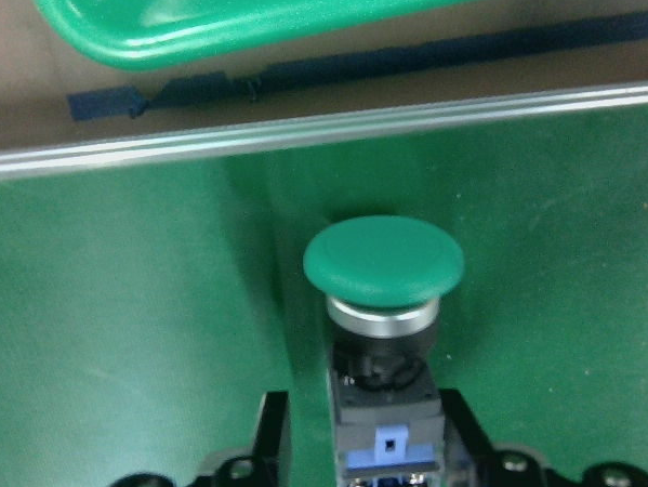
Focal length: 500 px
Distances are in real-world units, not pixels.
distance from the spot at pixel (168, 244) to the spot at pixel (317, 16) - 8 cm
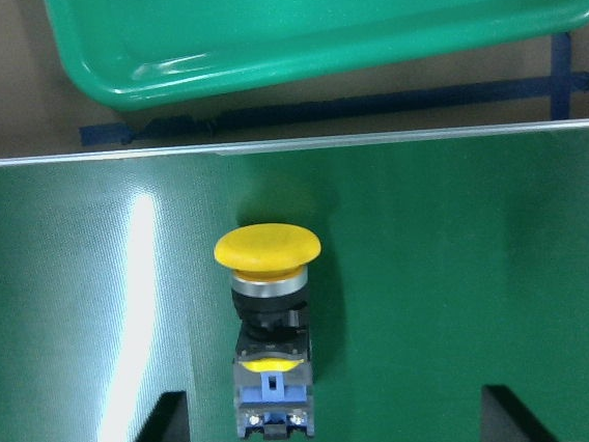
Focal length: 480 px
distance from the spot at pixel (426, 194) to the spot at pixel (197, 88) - 11 cm
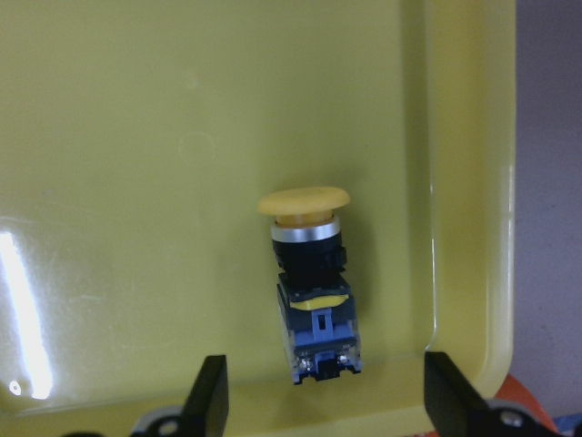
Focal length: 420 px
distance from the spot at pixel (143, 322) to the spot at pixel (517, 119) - 20 cm
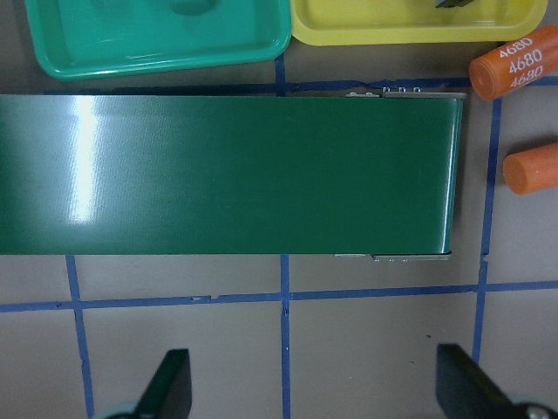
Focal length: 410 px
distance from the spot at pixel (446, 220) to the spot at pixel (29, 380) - 53 cm
